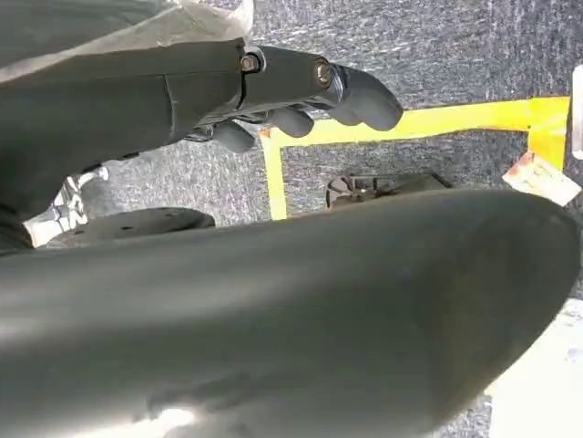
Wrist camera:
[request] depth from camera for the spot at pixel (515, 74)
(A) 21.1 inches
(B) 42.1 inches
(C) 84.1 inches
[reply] (A) 21.1 inches
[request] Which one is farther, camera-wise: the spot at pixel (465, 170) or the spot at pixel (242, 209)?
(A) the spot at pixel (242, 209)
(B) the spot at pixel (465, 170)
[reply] (A) the spot at pixel (242, 209)
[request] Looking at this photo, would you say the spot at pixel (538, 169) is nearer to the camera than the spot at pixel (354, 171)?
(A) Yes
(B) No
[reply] (A) Yes
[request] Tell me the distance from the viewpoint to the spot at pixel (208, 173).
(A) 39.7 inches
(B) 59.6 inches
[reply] (A) 39.7 inches
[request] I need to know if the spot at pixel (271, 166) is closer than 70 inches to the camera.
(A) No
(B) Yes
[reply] (B) Yes
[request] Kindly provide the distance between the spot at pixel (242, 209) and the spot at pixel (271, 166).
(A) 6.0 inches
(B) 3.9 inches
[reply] (A) 6.0 inches
